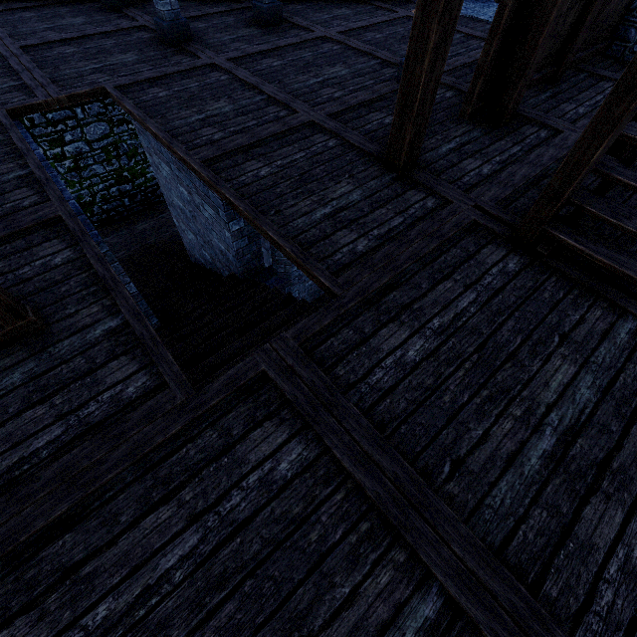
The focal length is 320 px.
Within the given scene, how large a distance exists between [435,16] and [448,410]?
3538 mm

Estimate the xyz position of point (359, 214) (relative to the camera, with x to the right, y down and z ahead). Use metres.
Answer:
(0.49, -1.23, 3.77)

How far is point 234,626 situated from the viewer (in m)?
1.74

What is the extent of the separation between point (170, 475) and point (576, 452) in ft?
9.42

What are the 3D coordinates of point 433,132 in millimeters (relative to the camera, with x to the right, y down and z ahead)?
(1786, -2884, 4949)

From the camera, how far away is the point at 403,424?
7.83 ft

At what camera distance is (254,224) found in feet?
12.1

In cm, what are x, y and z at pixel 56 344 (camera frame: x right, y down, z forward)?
(-221, 22, 268)

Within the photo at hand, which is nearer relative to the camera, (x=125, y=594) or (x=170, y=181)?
(x=125, y=594)

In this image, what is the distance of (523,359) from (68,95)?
7635 mm

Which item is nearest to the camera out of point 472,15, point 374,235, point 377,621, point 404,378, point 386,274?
point 377,621

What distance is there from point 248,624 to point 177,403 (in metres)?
1.40

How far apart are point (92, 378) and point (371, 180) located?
376cm

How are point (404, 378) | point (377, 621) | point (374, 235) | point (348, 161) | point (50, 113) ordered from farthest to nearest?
point (50, 113) > point (348, 161) > point (374, 235) > point (404, 378) > point (377, 621)

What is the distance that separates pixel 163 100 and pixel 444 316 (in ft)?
18.9

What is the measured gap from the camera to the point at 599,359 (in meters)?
2.74

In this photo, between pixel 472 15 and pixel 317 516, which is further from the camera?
pixel 472 15

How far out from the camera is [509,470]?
2227 millimetres

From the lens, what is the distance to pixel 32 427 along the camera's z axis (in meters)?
2.30

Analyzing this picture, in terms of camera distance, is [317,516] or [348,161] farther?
[348,161]

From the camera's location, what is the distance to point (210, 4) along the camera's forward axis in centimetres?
870

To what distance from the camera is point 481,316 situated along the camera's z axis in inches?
117

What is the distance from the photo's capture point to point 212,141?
4.63 meters
